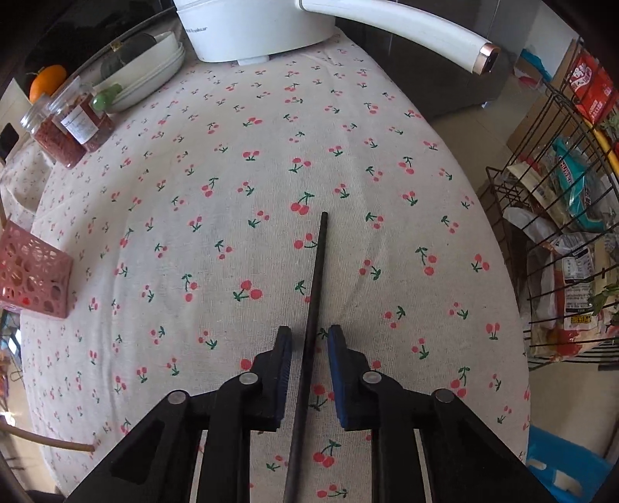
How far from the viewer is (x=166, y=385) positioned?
12.1 centimetres

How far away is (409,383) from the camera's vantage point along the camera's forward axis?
4.52 inches

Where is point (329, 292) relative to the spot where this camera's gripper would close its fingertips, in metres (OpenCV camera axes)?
(0.009, -0.025, 0.005)

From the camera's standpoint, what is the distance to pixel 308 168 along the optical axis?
0.525ft

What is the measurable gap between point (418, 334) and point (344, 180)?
0.110m

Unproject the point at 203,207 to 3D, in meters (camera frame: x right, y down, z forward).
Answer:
(-0.078, -0.047, 0.156)

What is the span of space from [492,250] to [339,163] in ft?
0.421

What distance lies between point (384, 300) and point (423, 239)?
0.157 feet

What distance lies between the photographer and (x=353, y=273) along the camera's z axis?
0.447ft

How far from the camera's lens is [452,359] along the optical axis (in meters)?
0.115

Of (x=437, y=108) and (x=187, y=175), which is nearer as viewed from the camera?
(x=187, y=175)

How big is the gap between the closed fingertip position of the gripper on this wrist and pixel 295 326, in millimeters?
12

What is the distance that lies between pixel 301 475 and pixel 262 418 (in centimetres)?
7.9

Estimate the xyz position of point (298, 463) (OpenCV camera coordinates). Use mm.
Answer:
(-7, 107, 102)

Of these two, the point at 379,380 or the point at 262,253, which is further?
the point at 262,253

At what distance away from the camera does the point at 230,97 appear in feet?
0.639

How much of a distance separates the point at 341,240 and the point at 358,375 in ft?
0.273

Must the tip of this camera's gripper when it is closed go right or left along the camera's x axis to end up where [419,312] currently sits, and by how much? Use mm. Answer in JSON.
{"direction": "right", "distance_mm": 61}

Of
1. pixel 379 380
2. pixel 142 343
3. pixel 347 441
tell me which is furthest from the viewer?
pixel 142 343

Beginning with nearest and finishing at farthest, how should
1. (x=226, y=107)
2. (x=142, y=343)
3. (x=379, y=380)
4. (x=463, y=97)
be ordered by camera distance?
(x=379, y=380) → (x=142, y=343) → (x=226, y=107) → (x=463, y=97)

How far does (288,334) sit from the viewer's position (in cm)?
11.9

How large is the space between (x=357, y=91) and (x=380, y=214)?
15.2 cm

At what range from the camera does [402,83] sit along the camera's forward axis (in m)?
0.368

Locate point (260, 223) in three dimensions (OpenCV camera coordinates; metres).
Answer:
(-0.033, -0.032, 0.150)

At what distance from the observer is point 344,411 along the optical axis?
69mm

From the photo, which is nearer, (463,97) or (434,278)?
(434,278)

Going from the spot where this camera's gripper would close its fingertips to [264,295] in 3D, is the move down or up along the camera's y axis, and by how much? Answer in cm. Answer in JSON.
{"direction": "up", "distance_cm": 2.3}
